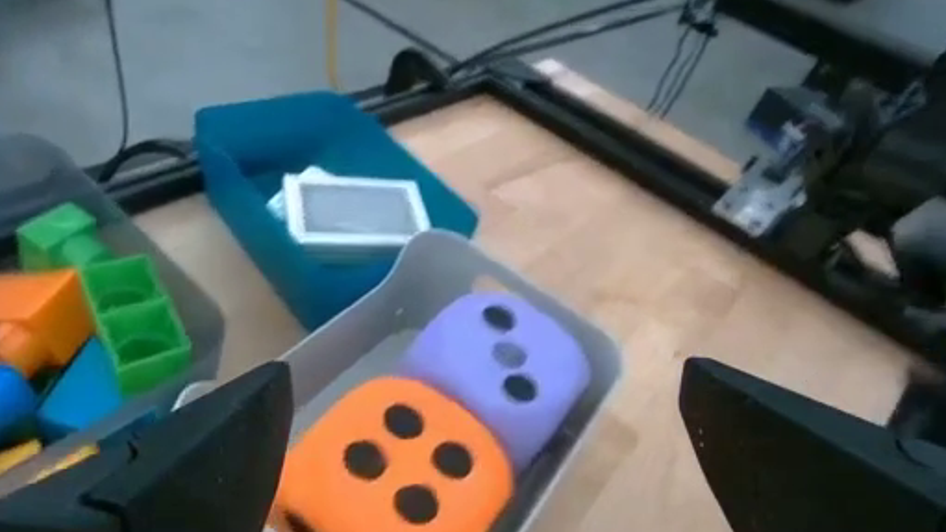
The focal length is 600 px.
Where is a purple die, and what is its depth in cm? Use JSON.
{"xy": [493, 353], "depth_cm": 29.0}
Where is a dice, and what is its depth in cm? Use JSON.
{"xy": [395, 490], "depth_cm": 22.7}
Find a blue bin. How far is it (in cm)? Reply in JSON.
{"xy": [263, 138], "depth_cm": 46.0}
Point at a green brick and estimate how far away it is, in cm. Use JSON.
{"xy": [62, 243], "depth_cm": 30.1}
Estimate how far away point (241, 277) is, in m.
0.40
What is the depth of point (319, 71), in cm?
250.7
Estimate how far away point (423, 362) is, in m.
0.28
